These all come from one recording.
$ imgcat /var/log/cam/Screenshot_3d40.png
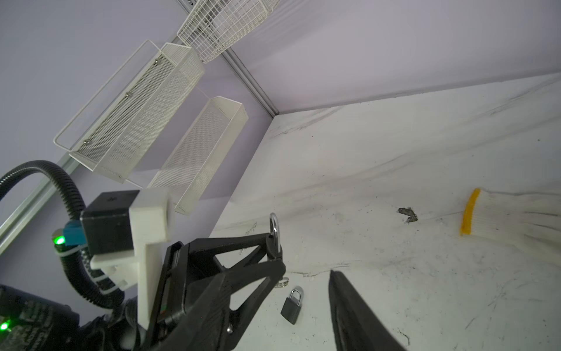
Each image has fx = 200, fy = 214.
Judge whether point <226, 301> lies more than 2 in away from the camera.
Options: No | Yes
Yes
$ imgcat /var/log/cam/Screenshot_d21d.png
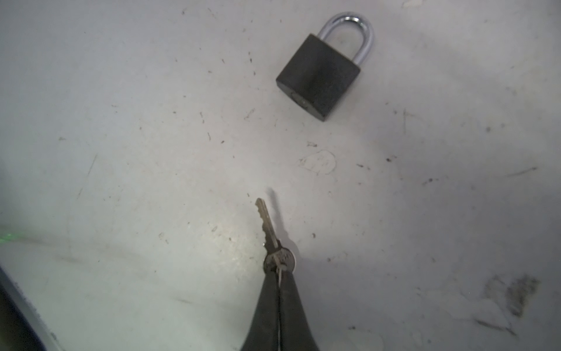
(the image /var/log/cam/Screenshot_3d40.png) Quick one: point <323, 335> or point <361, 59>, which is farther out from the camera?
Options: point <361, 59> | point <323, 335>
point <361, 59>
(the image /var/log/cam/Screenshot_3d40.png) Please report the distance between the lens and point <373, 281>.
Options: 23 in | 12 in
12 in
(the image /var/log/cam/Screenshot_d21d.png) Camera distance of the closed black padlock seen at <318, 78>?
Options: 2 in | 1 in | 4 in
4 in
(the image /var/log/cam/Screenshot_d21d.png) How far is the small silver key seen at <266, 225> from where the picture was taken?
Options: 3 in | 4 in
4 in
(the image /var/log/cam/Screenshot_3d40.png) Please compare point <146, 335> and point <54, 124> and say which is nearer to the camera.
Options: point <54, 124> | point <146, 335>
point <146, 335>
